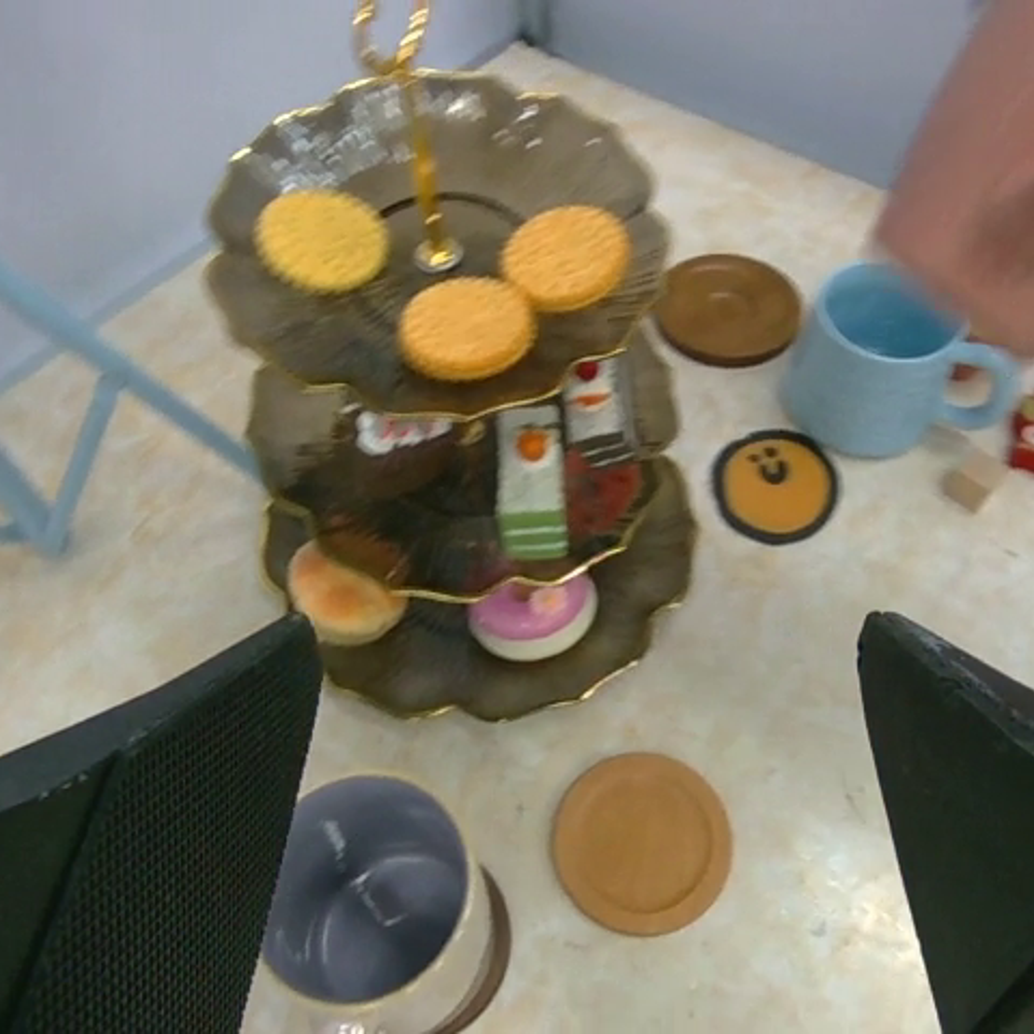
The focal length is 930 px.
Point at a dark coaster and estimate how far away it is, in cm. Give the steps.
Location: (772, 468)
Edge pixels: (718, 506), (834, 467)
Size in pixels = √((834 - 718)² + (506 - 467)²) = 122 px
Real size ≈ 8.3 cm
Distance = focal length × real size / size in pixels = 930 × 8.3 / 122 = 63.3 cm
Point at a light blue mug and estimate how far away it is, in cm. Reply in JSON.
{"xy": [836, 388], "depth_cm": 57.9}
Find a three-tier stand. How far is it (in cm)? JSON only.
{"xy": [462, 156], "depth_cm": 38.5}
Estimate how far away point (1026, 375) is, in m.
0.66
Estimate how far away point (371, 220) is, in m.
0.36
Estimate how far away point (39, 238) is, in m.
0.65
